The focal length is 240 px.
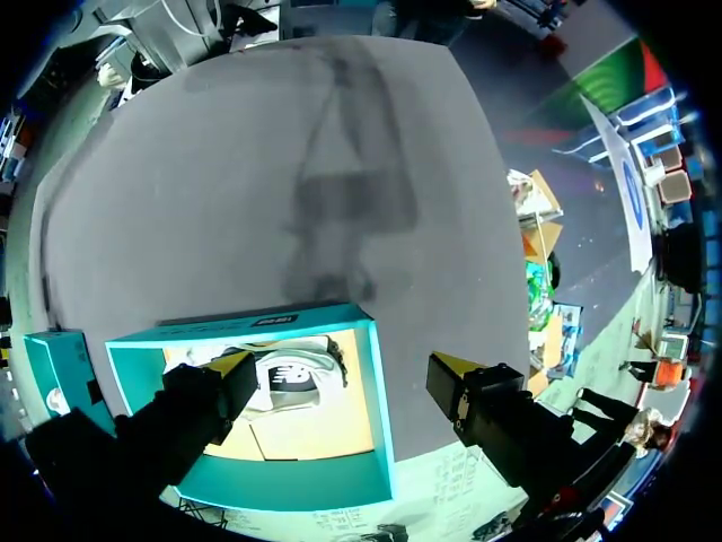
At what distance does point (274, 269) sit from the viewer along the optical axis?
1.153 ft

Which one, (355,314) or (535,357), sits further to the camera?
(535,357)

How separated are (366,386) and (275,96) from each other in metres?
0.532

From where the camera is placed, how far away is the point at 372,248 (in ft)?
1.214

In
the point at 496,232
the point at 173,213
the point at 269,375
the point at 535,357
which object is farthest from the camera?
the point at 535,357

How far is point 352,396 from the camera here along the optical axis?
355 millimetres

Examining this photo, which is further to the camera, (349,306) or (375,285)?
(375,285)

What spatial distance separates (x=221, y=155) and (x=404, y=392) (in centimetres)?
52.8

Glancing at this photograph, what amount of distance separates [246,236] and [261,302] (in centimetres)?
10.5

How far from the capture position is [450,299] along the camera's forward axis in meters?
0.384

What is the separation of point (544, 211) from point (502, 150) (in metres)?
1.016

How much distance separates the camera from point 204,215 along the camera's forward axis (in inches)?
13.32

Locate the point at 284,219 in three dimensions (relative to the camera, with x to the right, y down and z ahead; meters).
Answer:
(-0.105, -0.078, 0.355)

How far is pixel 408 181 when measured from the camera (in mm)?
380

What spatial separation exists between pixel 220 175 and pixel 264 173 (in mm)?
83

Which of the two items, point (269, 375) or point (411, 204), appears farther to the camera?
point (411, 204)

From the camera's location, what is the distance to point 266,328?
24.2 centimetres

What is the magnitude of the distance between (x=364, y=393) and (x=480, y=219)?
1.204 ft

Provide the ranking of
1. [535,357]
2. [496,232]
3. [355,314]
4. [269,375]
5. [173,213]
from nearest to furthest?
[355,314], [269,375], [173,213], [496,232], [535,357]

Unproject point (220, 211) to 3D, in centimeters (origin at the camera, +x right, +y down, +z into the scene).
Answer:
(-21.8, -9.6, 34.2)

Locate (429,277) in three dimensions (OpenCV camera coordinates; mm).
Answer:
(126, 11, 380)

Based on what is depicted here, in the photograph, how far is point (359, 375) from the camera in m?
0.360

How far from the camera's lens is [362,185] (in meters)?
0.371
